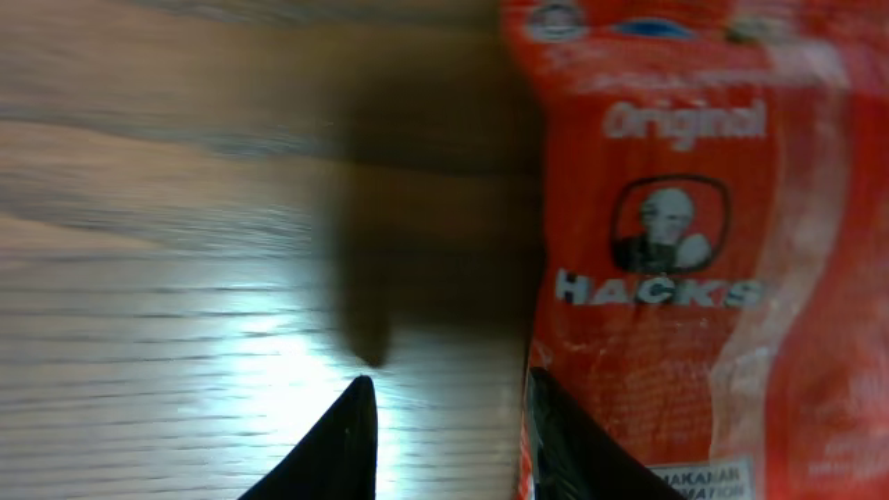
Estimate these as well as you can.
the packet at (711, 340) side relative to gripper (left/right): Right.
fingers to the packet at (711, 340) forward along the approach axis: 0.011 meters.
